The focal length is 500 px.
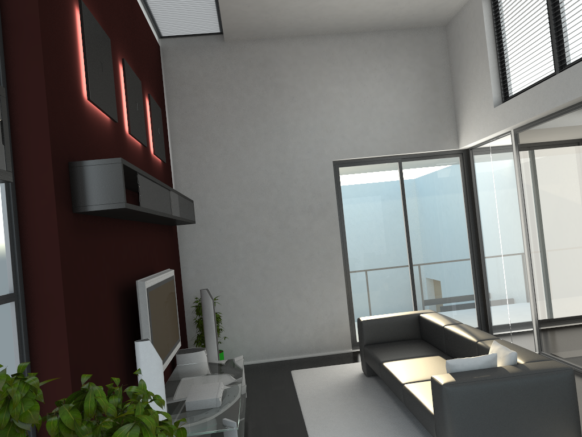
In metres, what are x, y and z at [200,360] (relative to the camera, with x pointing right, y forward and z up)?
(-1.01, 5.59, -1.57)

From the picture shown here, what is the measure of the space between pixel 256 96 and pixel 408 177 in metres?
2.48

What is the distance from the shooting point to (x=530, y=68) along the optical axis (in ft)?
18.0

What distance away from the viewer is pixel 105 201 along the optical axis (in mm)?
2971

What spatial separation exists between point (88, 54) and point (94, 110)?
1.27 ft

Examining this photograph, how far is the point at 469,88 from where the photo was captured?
6.74 metres

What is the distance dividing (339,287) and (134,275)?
3.46 metres

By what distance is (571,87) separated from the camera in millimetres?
4677

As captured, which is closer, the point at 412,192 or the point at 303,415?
the point at 303,415

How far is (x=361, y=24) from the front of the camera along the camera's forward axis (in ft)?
22.8

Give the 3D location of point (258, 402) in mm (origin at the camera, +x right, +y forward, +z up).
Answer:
(-343, 5293, -1931)

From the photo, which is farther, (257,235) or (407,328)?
(257,235)

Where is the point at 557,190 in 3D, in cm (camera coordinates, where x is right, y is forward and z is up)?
(280, 529, 29)

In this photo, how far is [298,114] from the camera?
7.12m

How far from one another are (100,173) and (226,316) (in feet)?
14.1

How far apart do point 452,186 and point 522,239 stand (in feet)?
5.04

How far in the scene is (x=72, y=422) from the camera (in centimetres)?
113

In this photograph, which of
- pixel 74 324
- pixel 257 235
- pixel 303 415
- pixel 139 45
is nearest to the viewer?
pixel 74 324

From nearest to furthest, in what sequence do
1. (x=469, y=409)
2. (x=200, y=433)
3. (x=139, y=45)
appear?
(x=469, y=409) < (x=200, y=433) < (x=139, y=45)

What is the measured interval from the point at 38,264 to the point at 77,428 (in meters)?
1.83

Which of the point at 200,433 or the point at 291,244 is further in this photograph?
the point at 291,244

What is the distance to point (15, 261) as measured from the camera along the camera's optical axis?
2635 mm

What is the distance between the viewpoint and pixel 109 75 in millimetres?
3915
